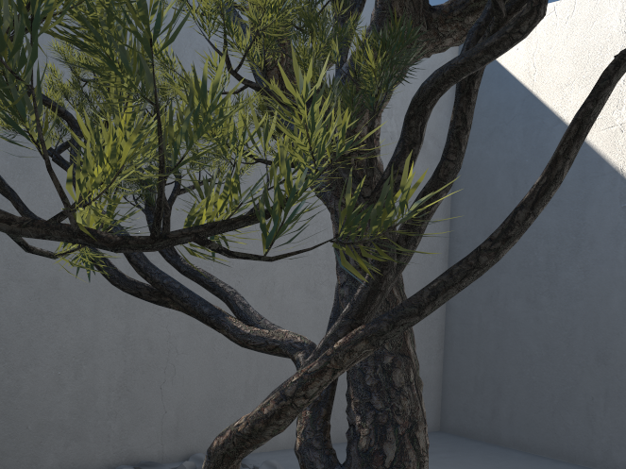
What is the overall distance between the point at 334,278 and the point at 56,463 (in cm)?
190

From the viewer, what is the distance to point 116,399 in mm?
4225

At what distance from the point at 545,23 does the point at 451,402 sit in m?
2.51

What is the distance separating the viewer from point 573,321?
4800 mm

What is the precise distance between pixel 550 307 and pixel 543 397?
1.80 ft

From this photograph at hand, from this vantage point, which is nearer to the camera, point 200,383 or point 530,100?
point 200,383

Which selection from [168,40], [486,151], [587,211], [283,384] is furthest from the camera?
[486,151]

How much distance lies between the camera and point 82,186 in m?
0.33

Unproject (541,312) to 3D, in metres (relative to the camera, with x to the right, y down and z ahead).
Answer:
(1.39, 0.48, 4.99)

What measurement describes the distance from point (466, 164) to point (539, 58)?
838mm

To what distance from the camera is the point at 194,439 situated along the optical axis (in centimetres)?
448

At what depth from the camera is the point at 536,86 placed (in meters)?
5.15

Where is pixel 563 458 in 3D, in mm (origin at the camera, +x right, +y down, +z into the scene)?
(1472, 1316, 4784)

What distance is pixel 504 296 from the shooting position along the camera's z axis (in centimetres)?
523

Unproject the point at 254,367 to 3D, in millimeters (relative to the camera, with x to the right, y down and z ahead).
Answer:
(-330, 754, 4714)

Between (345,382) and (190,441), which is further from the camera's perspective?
(345,382)

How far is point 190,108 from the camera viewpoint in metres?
0.35

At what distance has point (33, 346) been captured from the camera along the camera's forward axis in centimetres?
398

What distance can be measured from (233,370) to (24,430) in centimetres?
115

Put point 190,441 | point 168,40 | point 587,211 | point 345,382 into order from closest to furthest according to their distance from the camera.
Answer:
1. point 168,40
2. point 190,441
3. point 587,211
4. point 345,382

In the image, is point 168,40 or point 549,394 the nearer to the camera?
point 168,40

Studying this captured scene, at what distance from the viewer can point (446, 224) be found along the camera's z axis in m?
5.63

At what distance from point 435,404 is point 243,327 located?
164 inches
